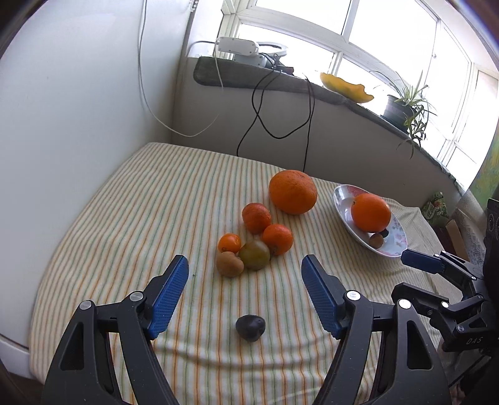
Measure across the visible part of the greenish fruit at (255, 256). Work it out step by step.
Physical size ~ 3.2 cm
Endpoints: (244, 244), (265, 266)
Size in the image = sqrt((265 - 244)**2 + (266 - 244)**2) = 30 px
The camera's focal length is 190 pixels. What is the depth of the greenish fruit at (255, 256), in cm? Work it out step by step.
Distance = focal length * physical size / size in the image = 190 * 3.2 / 30 = 20.3 cm
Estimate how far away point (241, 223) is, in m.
0.247
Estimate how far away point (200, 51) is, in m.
0.400
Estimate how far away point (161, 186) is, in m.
0.260
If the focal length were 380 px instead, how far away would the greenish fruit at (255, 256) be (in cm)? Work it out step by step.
Distance = focal length * physical size / size in the image = 380 * 3.2 / 30 = 40.5 cm
